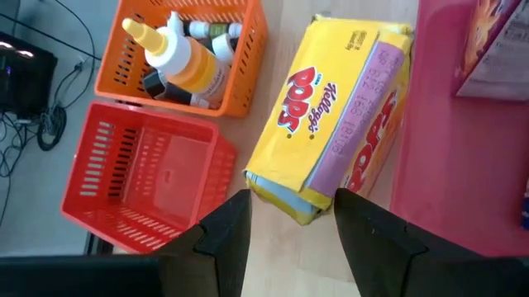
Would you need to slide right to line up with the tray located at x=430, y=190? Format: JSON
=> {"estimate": true}
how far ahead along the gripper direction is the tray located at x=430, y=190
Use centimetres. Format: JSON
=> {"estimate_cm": 6.7}
